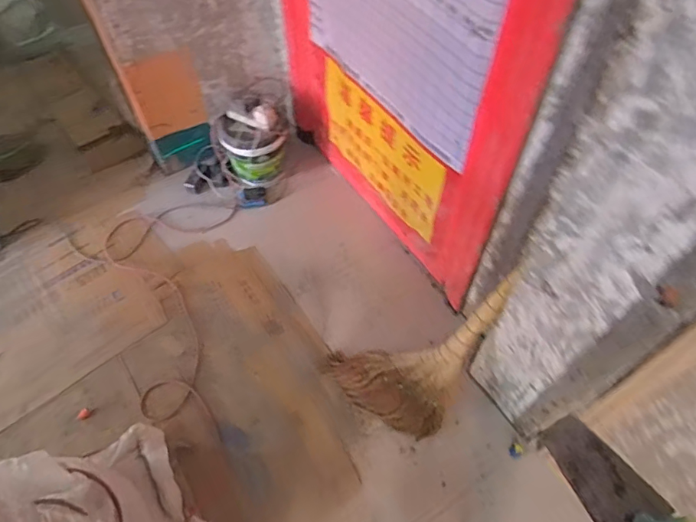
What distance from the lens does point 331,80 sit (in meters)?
1.561

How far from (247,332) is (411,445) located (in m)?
0.605

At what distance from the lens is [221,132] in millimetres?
1692

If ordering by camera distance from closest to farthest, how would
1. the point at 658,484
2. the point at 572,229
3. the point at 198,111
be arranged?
the point at 572,229
the point at 658,484
the point at 198,111

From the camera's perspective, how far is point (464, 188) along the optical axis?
1.239m

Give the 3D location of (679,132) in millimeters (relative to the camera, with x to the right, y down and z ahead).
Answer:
(413, -161, 598)

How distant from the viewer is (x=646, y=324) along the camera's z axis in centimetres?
78.6

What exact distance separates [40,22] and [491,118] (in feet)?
7.065

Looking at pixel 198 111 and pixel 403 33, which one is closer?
pixel 403 33

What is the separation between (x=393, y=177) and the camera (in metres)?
1.529

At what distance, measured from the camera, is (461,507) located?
49.05 inches

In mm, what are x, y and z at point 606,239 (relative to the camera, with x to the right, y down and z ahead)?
(419, -34, 781)

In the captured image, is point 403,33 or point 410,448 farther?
point 410,448

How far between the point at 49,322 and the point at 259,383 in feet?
2.398

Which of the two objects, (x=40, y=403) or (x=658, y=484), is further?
(x=40, y=403)

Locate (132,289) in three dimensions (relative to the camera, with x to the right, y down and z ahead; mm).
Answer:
(-728, 97, 1613)

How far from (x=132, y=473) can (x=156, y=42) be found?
1255mm

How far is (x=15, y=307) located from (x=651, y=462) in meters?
1.866

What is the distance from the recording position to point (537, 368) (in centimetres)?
113.1

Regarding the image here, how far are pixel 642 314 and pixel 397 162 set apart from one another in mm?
851

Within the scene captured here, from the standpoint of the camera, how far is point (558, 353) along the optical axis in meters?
1.034

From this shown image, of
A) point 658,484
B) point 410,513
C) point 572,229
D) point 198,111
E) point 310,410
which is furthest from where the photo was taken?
point 198,111

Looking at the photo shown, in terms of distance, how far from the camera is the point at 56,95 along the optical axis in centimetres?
204.0
